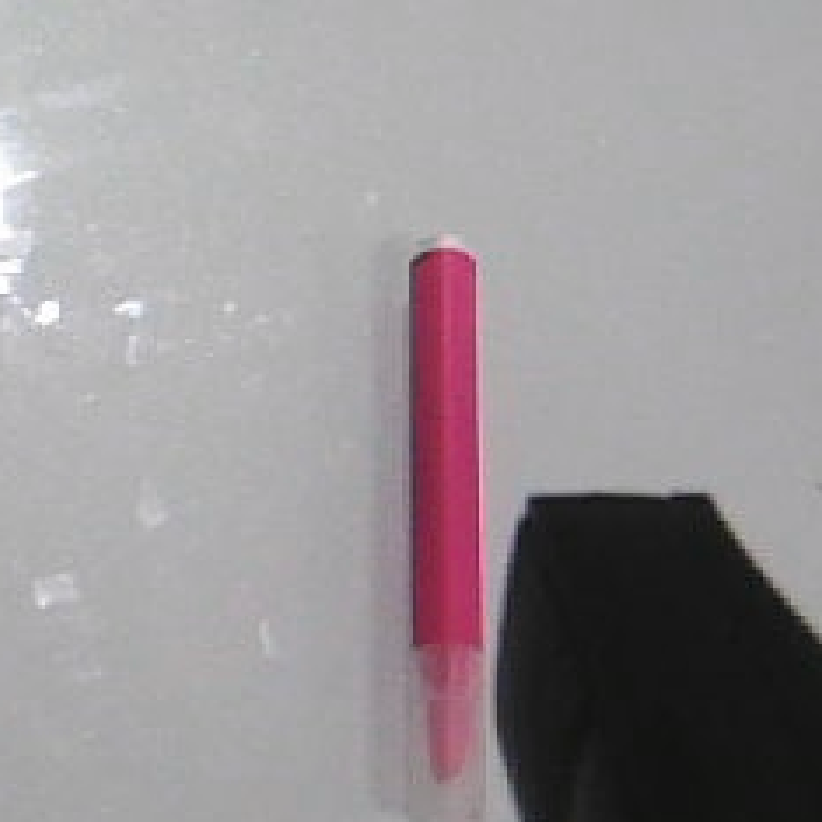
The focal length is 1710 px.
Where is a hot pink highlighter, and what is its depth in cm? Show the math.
Pixel: (445, 281)
Opposite edges: (443, 243), (450, 781)
Apparent size = √((450 - 443)² + (781 - 243)²) = 538 px
Physical size ≈ 11.9 cm
Depth = focal length × physical size / apparent size = 1710 × 11.9 / 538 = 37.8 cm
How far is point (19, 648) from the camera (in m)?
0.366
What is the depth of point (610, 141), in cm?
43.8
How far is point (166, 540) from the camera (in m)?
0.380
